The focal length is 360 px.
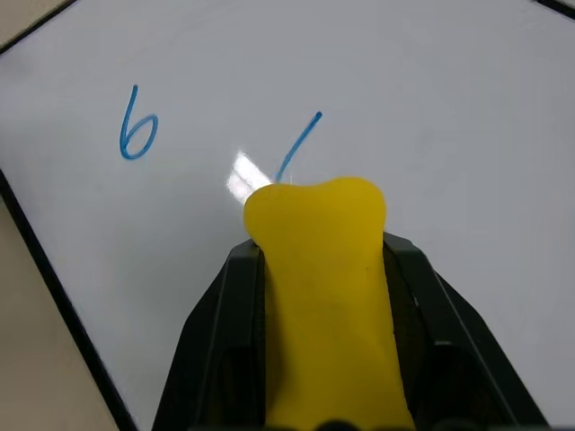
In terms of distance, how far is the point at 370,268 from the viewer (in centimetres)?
8.4

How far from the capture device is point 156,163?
0.134m

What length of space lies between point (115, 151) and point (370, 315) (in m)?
0.115

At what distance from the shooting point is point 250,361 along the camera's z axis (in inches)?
2.39

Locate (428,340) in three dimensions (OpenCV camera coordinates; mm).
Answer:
(25, 22, 61)

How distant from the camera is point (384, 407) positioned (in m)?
0.072

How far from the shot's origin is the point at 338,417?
73 millimetres

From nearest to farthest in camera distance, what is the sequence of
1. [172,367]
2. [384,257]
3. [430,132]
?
[172,367] → [384,257] → [430,132]

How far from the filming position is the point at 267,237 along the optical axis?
90 mm

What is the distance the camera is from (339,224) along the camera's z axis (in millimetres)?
88

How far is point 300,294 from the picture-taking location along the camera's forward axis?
0.084m

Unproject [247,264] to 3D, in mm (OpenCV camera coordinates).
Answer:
(-8, 11, 78)

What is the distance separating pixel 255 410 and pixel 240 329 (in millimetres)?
17

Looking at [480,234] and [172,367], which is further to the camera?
[480,234]

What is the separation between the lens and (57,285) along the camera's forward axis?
123mm

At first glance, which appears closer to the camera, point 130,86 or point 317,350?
point 317,350

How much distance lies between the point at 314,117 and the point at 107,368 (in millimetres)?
107

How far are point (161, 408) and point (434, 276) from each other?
0.056 meters

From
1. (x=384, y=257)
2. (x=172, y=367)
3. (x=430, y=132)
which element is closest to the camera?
(x=172, y=367)

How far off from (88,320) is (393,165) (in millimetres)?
112

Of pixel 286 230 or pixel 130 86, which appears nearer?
pixel 286 230

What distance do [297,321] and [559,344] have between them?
0.232 feet

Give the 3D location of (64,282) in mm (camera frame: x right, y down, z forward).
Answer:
(-76, 23, 122)
